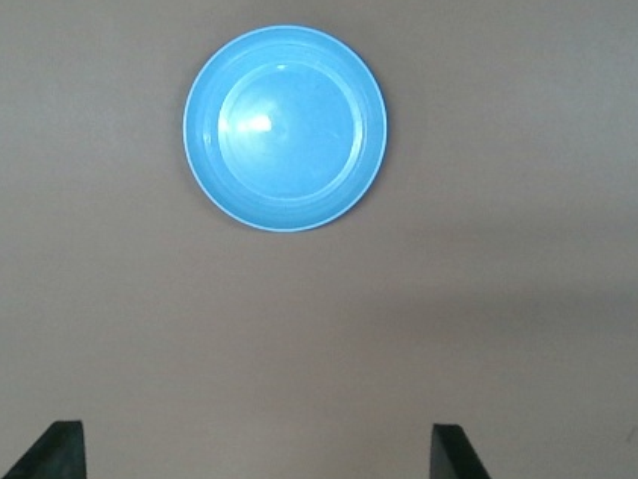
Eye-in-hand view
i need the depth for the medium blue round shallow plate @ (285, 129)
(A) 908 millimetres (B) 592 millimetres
B
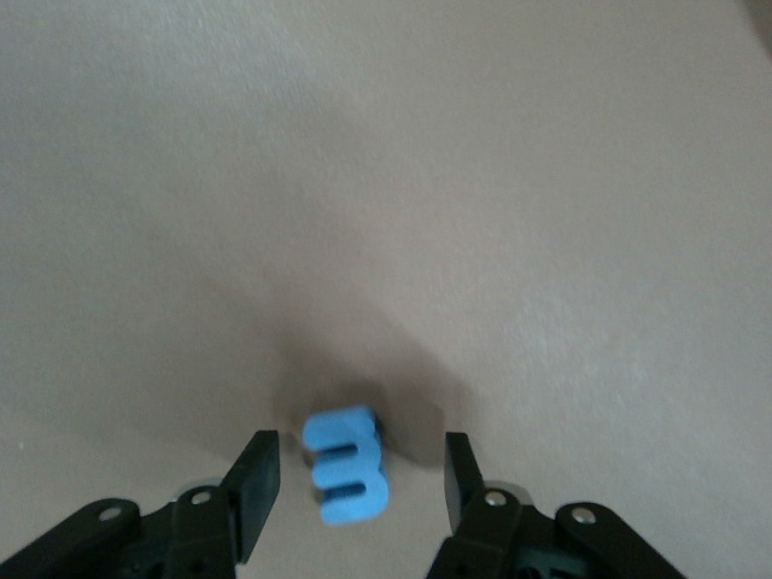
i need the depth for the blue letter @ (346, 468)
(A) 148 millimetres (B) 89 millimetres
A
